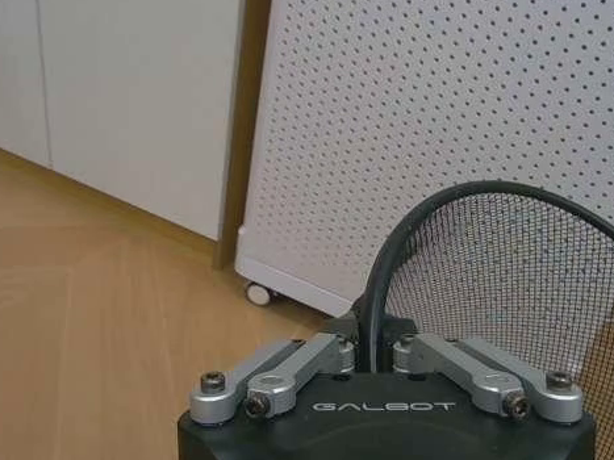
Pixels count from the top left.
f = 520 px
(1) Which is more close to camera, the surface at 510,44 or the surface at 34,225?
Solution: The surface at 510,44.
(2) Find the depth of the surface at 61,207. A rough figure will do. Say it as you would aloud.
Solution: One thousand one hundred seven millimetres.
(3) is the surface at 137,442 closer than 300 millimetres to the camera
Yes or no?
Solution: No.
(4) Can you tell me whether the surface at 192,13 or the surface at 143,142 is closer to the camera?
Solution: The surface at 192,13.
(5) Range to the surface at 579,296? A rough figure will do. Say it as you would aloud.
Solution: Six hundred sixty-four millimetres.
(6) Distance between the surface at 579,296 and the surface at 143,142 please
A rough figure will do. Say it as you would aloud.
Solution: Seven hundred thirty-seven millimetres.
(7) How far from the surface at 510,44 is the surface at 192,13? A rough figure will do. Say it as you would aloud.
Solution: Four hundred sixty-six millimetres.
